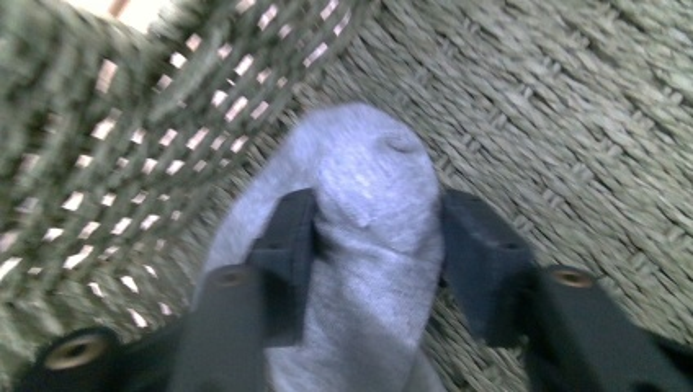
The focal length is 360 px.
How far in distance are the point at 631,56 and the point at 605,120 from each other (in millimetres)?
18

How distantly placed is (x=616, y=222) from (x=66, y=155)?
139mm

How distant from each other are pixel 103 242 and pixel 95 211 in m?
0.02

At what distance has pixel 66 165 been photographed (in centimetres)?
7.7

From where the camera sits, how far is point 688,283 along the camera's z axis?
0.309 ft

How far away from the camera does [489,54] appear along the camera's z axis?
10.7cm

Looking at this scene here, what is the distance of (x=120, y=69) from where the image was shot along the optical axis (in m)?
0.07

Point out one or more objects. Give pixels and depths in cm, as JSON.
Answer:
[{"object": "grey sock", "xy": [371, 245], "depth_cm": 9.1}]

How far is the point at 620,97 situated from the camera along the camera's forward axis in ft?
0.32

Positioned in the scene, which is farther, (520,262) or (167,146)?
(167,146)

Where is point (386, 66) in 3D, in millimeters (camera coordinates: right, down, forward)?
(13, -42, 117)

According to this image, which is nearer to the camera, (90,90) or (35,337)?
(90,90)

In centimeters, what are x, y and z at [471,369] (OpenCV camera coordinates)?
(4.0, 5.6, 11.3)

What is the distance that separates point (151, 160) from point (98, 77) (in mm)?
33

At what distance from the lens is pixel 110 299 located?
11.8 cm

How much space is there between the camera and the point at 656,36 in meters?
0.09

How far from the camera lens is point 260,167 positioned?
0.13 m
